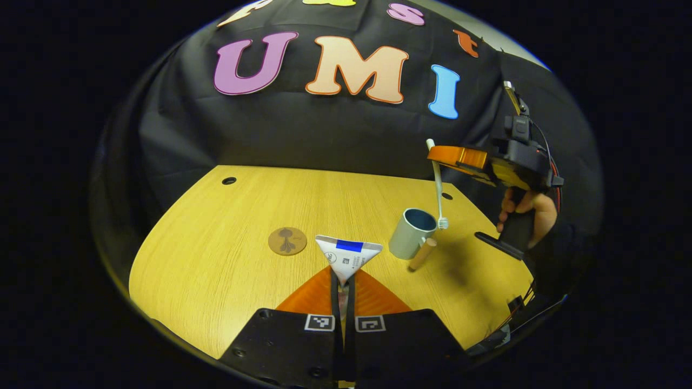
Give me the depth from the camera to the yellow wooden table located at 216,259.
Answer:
24.2 centimetres
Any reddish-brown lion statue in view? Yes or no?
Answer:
No
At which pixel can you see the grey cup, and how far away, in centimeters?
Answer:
410,233, 27.4 centimetres
